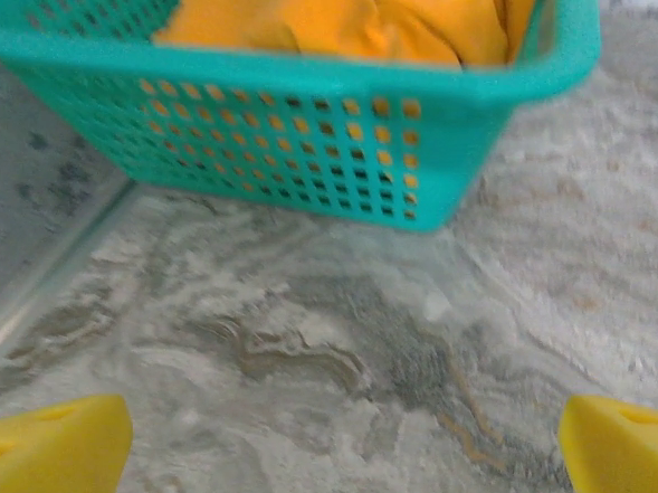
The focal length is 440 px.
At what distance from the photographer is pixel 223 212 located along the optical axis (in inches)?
9.74

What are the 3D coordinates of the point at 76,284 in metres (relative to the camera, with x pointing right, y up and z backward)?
(-0.129, -0.019, -0.224)

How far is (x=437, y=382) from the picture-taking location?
174mm

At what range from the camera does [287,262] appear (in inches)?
8.71

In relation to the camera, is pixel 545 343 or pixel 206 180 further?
pixel 206 180

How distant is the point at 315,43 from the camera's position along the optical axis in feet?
0.458

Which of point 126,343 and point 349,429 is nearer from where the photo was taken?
point 349,429

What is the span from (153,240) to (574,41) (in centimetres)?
20.9

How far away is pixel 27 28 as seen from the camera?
0.207 m

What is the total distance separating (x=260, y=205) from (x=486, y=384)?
5.86 inches

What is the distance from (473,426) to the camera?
0.162m

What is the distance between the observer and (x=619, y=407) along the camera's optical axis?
7.9 centimetres

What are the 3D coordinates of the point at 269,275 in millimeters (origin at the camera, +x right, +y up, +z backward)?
(-29, -14, -216)

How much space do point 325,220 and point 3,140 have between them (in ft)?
0.658

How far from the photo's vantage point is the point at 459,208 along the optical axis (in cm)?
23.4

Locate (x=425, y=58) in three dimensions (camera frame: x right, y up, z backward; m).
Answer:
(0.037, 0.072, -0.169)

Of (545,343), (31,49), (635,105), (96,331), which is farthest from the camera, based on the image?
(635,105)

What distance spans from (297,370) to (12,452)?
0.404 feet

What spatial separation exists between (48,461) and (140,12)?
10.66 inches

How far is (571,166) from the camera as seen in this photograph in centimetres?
24.7

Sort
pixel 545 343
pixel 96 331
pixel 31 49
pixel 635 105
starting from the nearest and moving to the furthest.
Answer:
pixel 31 49
pixel 545 343
pixel 96 331
pixel 635 105

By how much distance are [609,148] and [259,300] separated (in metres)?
0.220
